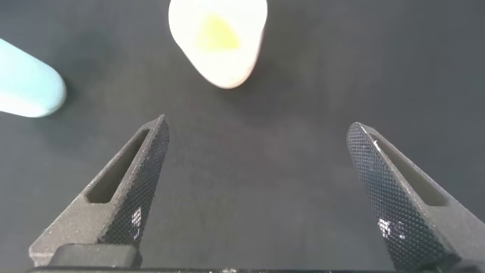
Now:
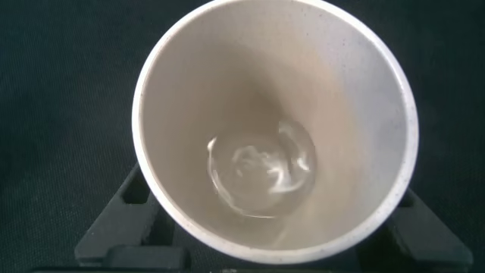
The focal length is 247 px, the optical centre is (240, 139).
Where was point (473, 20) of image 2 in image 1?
out of view
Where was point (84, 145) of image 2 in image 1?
[131, 59]
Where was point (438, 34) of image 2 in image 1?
out of view
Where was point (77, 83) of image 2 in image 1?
[119, 22]
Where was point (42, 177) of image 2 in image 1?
[110, 79]
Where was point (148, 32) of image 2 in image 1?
out of view
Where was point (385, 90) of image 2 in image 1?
out of view
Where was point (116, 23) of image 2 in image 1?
out of view
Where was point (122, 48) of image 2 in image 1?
out of view
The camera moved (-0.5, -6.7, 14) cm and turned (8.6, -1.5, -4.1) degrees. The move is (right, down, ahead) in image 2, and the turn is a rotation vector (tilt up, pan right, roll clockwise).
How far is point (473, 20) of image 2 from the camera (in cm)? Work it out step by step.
Match in image 1: out of view, so can't triangulate
Depth ~ 19.6 cm
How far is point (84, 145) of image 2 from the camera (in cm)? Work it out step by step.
Match in image 1: (131, 59)
Lens distortion: small
With the camera's turn undone = (131, 59) rotated by (-8.6, 1.5, 4.1) degrees = (147, 92)
Shift in x = 147 - 84 = 63 px
Pixels from centre = 147 - 240 = -93 px
Depth = (focal length * move right - pixels from centre * move ahead) / shift = (247 * (-0.5) - (-93) * 14) / 63 = (-123.5 - (-1302)) / 63 = 1178.5 / 63 = 18.7 cm
